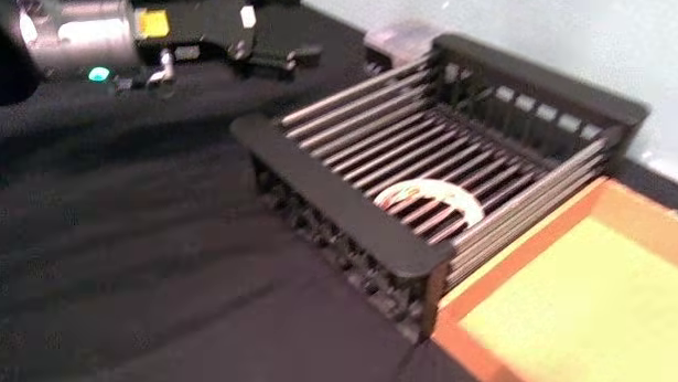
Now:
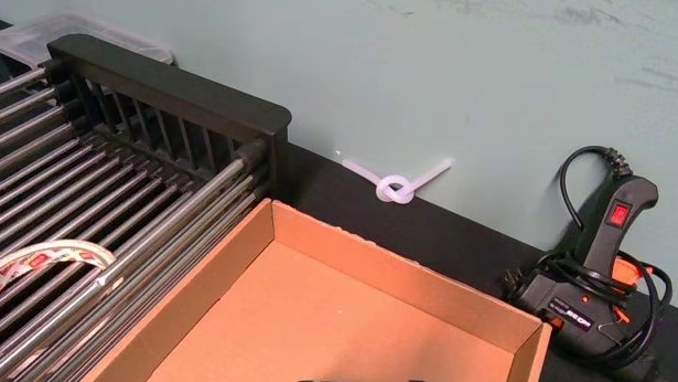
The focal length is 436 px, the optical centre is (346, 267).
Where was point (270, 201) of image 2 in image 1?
[607, 179]
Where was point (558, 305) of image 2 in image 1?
out of view
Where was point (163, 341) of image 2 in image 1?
[514, 266]
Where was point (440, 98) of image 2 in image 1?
out of view
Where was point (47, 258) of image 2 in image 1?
[418, 192]
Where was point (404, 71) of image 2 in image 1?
out of view
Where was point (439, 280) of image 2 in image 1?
out of view
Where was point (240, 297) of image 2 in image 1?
[562, 251]
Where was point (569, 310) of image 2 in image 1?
out of view
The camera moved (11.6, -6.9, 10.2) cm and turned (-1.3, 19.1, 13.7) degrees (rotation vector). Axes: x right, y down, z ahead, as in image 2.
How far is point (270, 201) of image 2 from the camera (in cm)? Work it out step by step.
Same point in image 1: (607, 179)
Lens distortion: small
Without the rotation = (607, 179) rotated by (1.3, -19.1, -13.7) degrees = (414, 143)
Parallax in x = 414 - 270 = 144 px
Pixels from centre = 414 - 346 = 68 px
Depth = (focal length * move right - pixels from centre * move ahead) / parallax = (436 * 11.6 - 68 * 10.2) / 144 = (5057.6 - 693.6) / 144 = 4364 / 144 = 30.3 cm
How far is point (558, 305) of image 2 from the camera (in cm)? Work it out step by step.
Same point in image 1: out of view, so can't triangulate
Depth by eye ~ 26.0 cm
